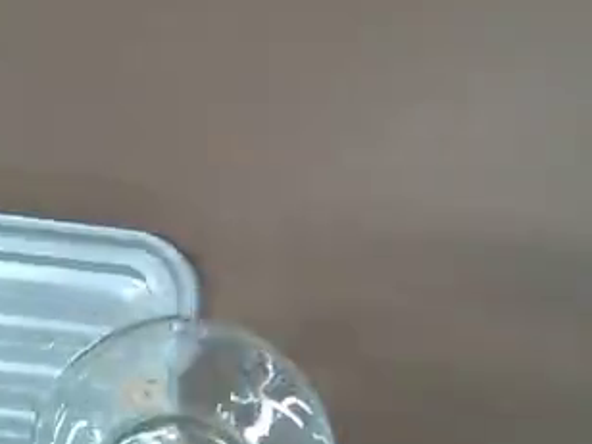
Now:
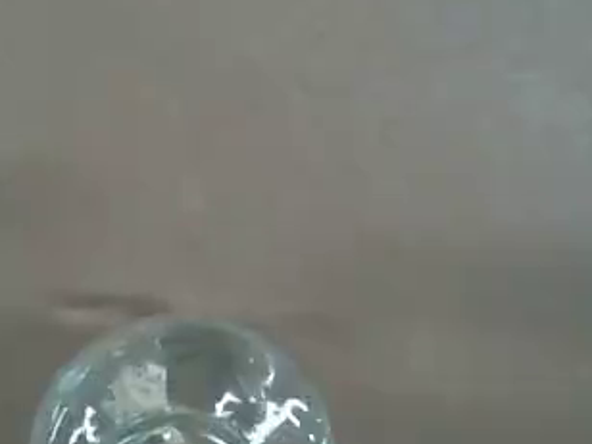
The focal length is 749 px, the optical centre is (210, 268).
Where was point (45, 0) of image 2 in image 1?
[418, 395]
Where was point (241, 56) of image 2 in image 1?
[539, 419]
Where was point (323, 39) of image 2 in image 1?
[590, 405]
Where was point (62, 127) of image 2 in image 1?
out of view
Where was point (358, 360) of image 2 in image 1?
out of view
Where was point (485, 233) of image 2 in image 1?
out of view
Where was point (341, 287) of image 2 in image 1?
out of view
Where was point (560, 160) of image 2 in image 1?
out of view
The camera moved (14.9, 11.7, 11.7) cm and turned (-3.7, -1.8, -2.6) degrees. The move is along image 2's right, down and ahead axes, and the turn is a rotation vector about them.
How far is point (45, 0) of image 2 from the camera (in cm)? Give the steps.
Match in image 1: (418, 395)
Lens distortion: small
With the camera's turn undone = (418, 395) rotated by (3.7, 1.8, 2.6) degrees = (437, 356)
Disparity in x = 437 - 45 = 392 px
Pixels from centre = 437 - 210 = 227 px
Depth = (focal length × move right - pixels from centre × move ahead) / disparity = (749 × 14.9 - 227 × 11.7) / 392 = (11160.1 - 2655.9) / 392 = 8504.2 / 392 = 21.7 cm
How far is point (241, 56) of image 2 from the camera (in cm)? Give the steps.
Match in image 1: (539, 419)
Lens distortion: small
With the camera's turn undone = (539, 419) rotated by (3.7, 1.8, 2.6) degrees = (557, 386)
Disparity in y = 386 - 56 = 330 px
Pixels from centre = 386 - 268 = 118 px
Depth = (focal length × move down - pixels from centre × move ahead) / disparity = (749 × 11.7 - 118 × 11.7) / 330 = (8763.3 - 1380.6) / 330 = 7382.7 / 330 = 22.4 cm
